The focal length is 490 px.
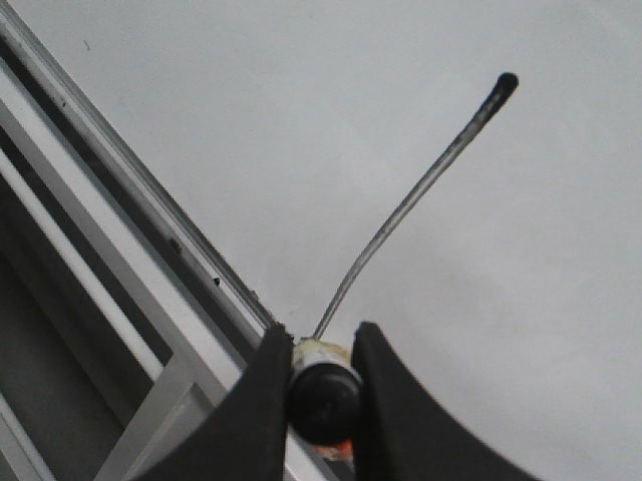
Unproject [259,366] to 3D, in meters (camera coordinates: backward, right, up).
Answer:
(-0.092, -0.012, -0.025)

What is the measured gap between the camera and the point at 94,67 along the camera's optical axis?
336 mm

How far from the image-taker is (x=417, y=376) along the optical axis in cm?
25.3

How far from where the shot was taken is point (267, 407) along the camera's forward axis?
0.079 m

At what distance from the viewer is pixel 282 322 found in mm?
287

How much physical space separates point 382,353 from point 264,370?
0.023 meters

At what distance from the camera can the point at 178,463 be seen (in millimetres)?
65

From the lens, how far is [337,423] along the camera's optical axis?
0.089 meters

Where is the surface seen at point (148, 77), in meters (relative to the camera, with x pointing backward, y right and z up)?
(-0.324, -0.115, 0.100)

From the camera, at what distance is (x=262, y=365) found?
0.303 feet

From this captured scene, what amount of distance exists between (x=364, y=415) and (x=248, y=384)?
0.021m

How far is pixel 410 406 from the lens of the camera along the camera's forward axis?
0.078 metres

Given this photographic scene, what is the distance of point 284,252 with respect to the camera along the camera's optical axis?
28.3cm

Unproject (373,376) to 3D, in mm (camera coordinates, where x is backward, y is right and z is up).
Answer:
(-87, 9, -26)

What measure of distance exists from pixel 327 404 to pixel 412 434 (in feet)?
0.074

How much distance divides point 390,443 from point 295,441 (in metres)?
0.187
